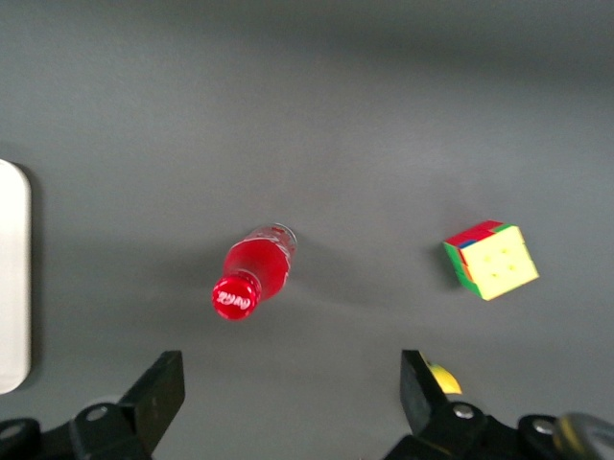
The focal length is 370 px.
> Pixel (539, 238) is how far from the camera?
41.3cm
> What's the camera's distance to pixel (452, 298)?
42.4cm
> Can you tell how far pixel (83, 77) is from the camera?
38.9cm
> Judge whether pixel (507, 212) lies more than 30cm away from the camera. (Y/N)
Y
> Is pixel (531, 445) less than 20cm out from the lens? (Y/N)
Y
